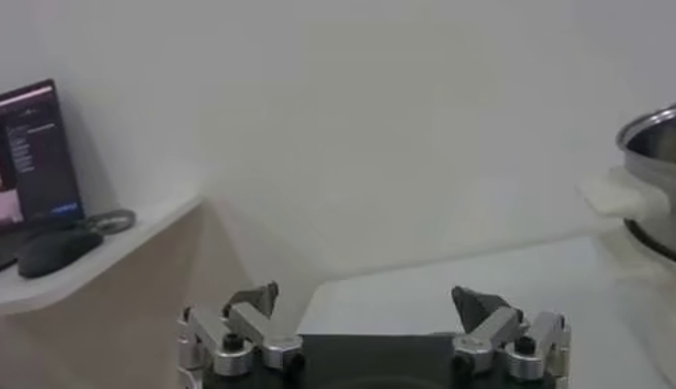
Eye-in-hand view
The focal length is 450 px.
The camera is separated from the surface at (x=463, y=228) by 27.8 in.
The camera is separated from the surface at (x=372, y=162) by 28.0 in.
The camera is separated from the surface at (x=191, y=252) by 32.1 in.
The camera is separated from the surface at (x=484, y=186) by 27.0 in.
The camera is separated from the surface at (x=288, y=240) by 30.3 in.
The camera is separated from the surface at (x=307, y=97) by 27.8 in.
